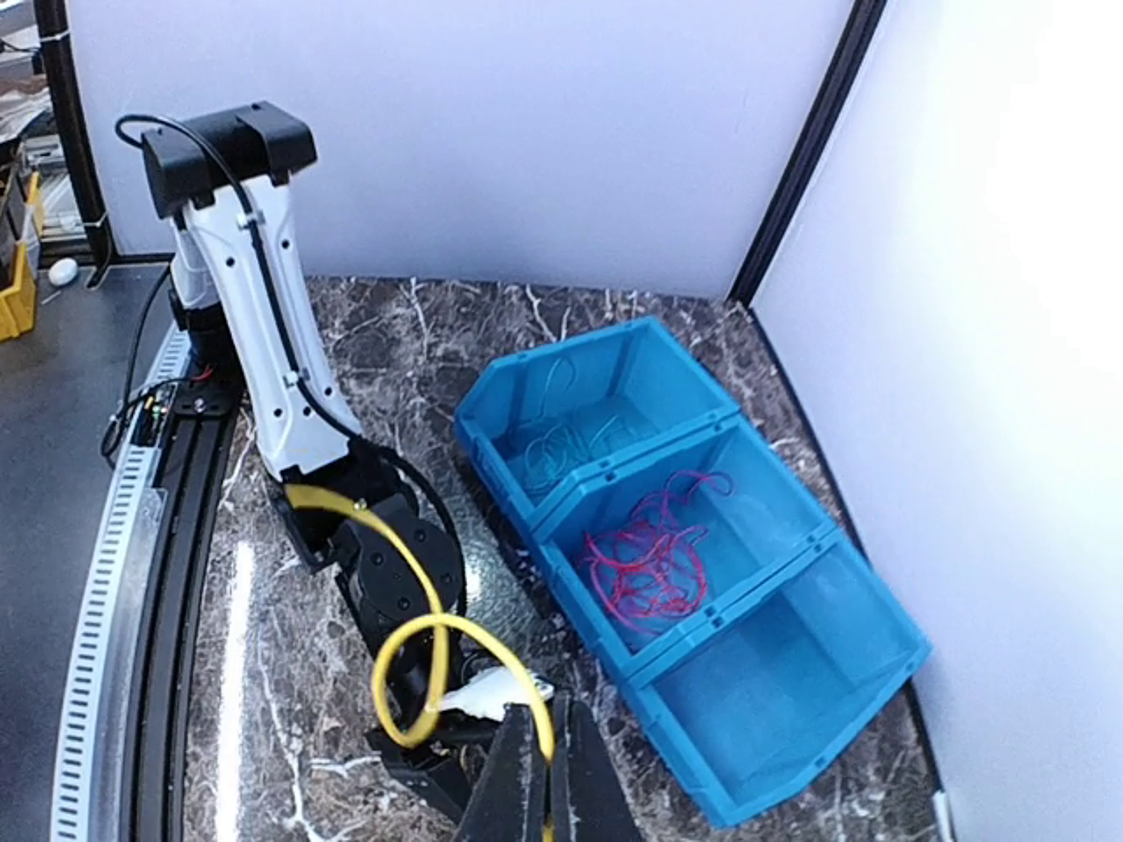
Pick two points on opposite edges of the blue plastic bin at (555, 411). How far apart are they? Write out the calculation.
Actual size ≈ 24.9 cm
Edges: (477, 467), (681, 349)
Size in the image = √((681 - 477)² + (467 - 349)²) = 236 px
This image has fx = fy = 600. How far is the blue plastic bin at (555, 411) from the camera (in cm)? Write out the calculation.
Distance from the camera = focal length × actual size / size in the image = 600 × 24.9 / 236 = 63.3 cm
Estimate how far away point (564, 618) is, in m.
0.534
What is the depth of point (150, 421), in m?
0.573
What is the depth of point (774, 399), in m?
0.787
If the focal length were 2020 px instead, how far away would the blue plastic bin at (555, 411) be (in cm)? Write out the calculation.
Distance from the camera = focal length × actual size / size in the image = 2020 × 24.9 / 236 = 213.1 cm
